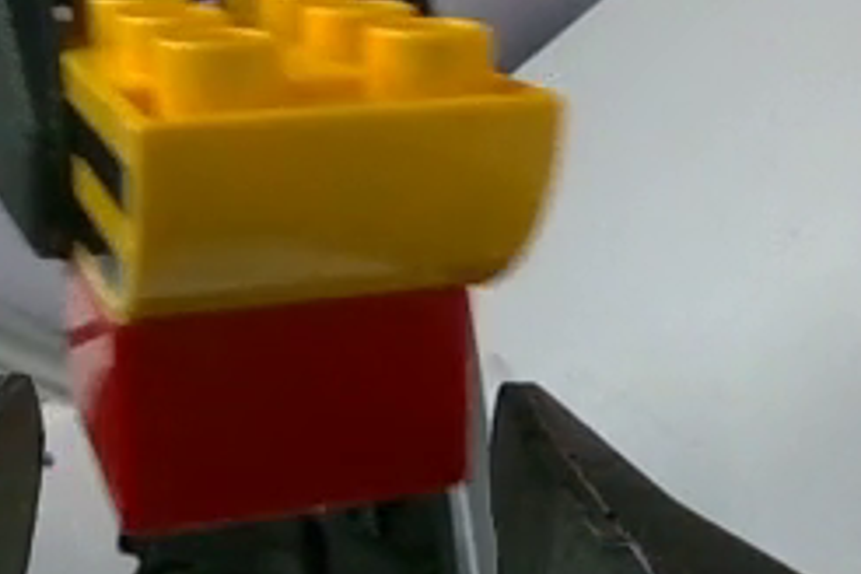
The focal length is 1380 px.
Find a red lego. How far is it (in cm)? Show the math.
Position in the image: (278, 400)
Edges: (85, 413), (467, 413)
Apparent size = 467 − 85 = 382 px
True size ≈ 3.3 cm
Depth = focal length × true size / apparent size = 1380 × 3.3 / 382 = 11.9 cm
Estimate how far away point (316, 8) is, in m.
0.117
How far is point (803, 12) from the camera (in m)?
0.546
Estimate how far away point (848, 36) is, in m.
0.522
